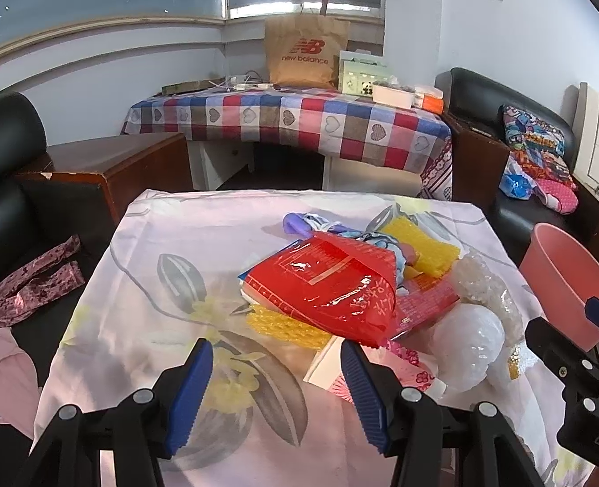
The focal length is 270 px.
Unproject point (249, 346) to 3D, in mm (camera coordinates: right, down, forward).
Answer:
(-38, 79, 198)

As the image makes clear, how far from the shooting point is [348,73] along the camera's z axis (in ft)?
3.239

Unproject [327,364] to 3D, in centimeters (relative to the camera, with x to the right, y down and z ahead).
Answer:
(1.9, 7.7, 16.4)

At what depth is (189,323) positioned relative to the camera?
0.685ft

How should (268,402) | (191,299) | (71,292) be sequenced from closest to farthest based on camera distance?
(268,402)
(191,299)
(71,292)

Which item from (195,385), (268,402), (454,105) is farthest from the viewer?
(454,105)

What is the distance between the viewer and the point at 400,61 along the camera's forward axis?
3.607 ft

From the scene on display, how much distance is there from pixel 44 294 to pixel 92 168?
239mm

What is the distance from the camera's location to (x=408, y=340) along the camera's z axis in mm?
192

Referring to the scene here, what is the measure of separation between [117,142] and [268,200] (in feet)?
1.150

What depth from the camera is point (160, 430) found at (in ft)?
0.181

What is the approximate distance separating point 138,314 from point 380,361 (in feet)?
0.661

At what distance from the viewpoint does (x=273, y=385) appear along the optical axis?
0.173 m

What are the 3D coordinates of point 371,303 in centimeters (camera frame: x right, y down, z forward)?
(3.6, 2.9, 13.0)

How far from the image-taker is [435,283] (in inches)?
8.74

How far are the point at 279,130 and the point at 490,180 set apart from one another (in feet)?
2.426

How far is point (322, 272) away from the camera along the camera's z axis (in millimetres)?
151

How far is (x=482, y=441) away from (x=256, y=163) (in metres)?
1.648

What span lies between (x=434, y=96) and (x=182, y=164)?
41.00 inches

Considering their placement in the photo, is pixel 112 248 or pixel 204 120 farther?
pixel 204 120

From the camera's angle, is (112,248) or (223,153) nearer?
(112,248)

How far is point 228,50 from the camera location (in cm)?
151.6

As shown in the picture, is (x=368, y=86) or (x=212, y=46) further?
(x=212, y=46)
